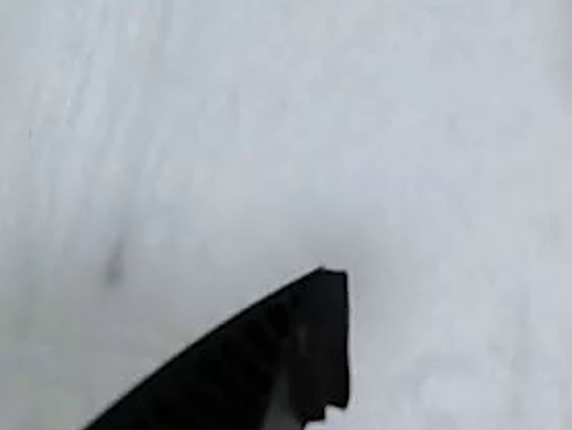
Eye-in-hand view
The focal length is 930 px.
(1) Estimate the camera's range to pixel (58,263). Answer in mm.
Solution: Approx. 205mm
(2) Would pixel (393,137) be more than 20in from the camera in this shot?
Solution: Nope
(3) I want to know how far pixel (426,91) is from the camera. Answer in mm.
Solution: Approx. 208mm
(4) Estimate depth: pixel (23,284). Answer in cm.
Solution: Approx. 20.5cm
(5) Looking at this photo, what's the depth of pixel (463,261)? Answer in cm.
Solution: Approx. 19.3cm
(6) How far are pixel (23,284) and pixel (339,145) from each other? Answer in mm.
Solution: Approx. 73mm
